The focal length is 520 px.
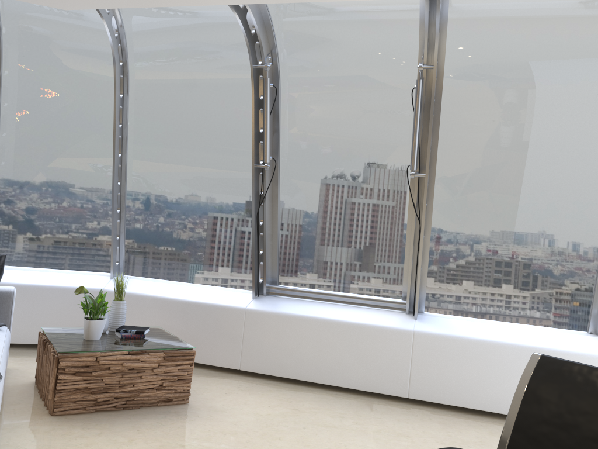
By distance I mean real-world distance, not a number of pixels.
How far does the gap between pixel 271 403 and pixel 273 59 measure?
2.96 m

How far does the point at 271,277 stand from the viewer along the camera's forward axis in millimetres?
5204

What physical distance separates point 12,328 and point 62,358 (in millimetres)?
2005

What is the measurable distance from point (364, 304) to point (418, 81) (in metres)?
2.06

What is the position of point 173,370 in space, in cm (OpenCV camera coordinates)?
(-92, 108, 381)

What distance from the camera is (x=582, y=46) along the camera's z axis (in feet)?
13.1

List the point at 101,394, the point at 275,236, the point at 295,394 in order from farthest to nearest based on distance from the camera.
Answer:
1. the point at 275,236
2. the point at 295,394
3. the point at 101,394

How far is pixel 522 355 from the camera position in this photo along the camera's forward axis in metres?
4.20

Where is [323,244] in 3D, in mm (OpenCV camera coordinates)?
(242, 196, 5049)

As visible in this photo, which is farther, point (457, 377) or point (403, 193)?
point (403, 193)

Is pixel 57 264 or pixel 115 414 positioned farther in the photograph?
pixel 57 264

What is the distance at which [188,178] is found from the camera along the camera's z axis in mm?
5287

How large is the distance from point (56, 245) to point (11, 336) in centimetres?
103

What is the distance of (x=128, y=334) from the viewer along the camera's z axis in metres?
4.00

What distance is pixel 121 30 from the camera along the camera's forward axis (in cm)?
486

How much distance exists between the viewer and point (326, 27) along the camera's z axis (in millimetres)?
4372

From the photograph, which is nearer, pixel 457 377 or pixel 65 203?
pixel 457 377

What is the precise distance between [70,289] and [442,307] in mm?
3640

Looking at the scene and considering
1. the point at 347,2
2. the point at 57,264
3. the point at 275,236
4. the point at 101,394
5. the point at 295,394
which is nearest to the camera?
the point at 101,394

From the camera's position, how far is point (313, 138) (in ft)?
15.9

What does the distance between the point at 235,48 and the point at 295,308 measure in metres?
2.46

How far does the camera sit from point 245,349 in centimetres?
481

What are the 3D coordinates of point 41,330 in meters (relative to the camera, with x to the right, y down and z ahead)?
(-2.53, 1.04, 5.07)
